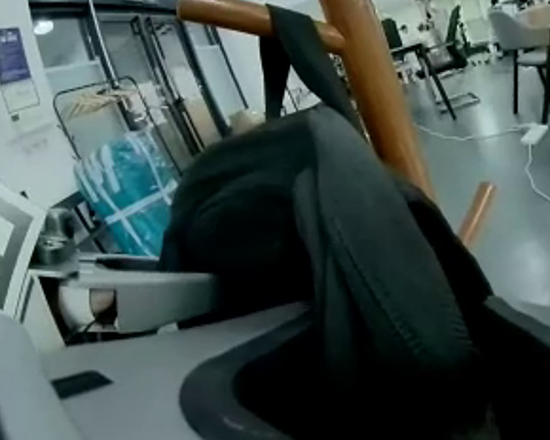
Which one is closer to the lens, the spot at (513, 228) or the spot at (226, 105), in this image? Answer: The spot at (513, 228).
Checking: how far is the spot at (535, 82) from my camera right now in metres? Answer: 1.65 m.
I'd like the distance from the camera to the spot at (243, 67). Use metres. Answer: 5.00 m.
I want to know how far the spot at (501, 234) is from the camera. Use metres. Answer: 0.86 m.
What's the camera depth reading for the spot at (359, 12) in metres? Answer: 0.13 m.
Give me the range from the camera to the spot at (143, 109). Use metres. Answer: 3.33 m.
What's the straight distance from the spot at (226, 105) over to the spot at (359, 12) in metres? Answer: 5.15 m.
